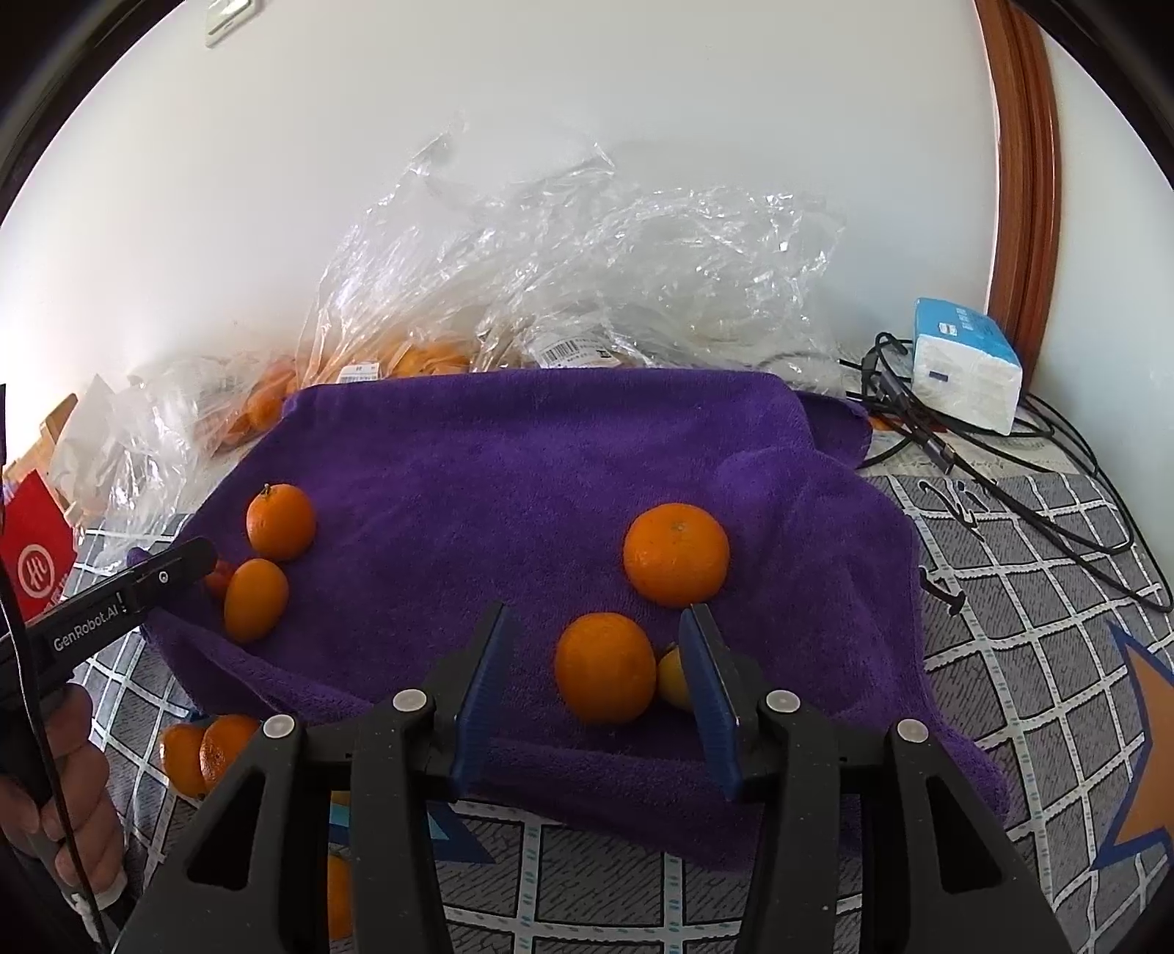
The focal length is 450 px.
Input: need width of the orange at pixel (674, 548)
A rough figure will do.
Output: around 4 cm
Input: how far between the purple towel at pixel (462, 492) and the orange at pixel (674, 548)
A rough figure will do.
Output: around 12 cm
